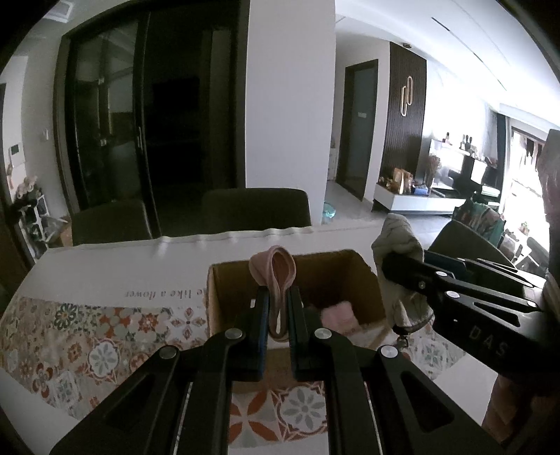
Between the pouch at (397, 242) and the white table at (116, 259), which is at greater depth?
The white table is farther.
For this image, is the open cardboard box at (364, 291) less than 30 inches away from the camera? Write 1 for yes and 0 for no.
1
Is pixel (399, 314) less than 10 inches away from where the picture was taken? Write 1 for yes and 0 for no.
1
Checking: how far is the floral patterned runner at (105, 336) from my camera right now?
12.1 inches, roughly.
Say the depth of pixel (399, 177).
85.5 inches from the camera.
